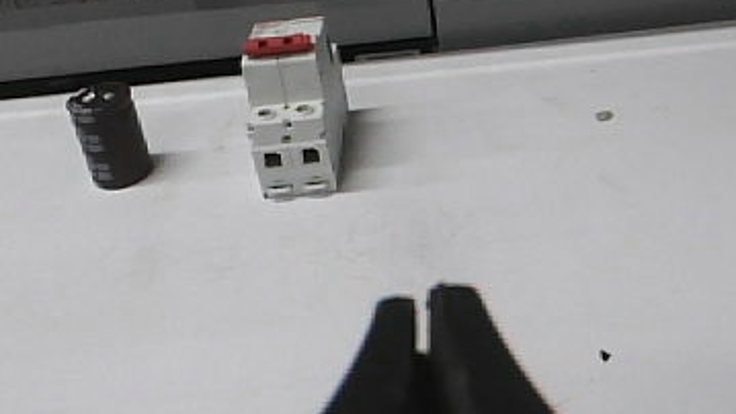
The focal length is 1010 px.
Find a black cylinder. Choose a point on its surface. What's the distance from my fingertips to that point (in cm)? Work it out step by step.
Where the fingertips would meet: pixel (445, 372), depth ≈ 11.7 cm
Black cylinder: pixel (105, 119), depth ≈ 47.5 cm
Forward = object depth − fingertip depth = 47.5 − 11.7 = 35.8 cm
Right of the fingertips ≈ -15.0 cm
Down from the fingertips ≈ -2.0 cm
Distance = √(forward² + right² + down²) = √(35.8² + (-15.0)² + (-2.0)²) = 38.9 cm
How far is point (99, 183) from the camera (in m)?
0.494
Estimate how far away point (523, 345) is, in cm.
36.6
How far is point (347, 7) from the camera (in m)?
0.570
